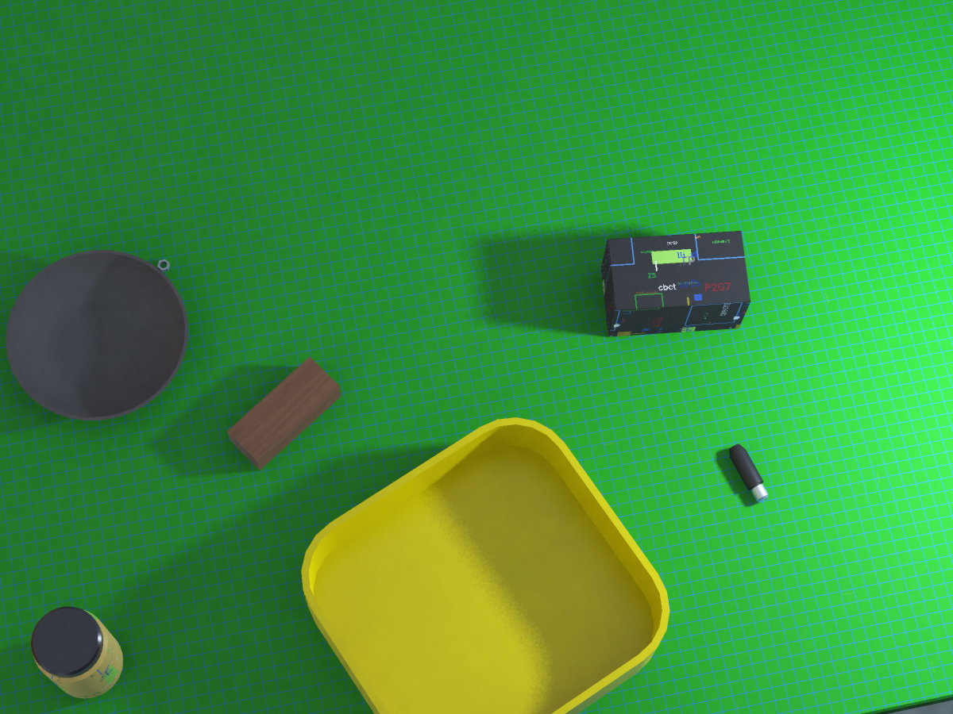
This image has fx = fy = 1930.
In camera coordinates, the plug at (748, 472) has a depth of 167cm.
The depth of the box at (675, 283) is 167cm.
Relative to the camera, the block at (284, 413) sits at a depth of 167cm.
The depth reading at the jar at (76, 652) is 152cm.
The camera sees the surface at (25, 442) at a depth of 169cm.
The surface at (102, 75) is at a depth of 180cm.
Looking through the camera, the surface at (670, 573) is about 166cm away.
